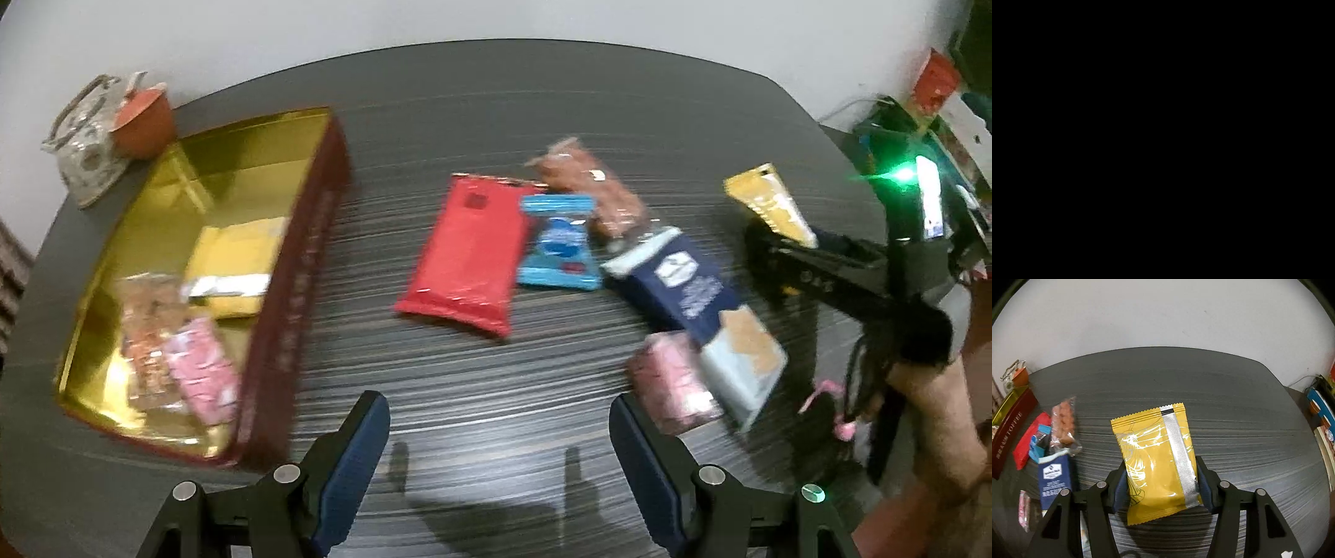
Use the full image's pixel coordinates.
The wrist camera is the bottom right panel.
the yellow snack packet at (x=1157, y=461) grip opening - 5.5 centimeters.
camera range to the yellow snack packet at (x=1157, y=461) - 9.8 centimeters.
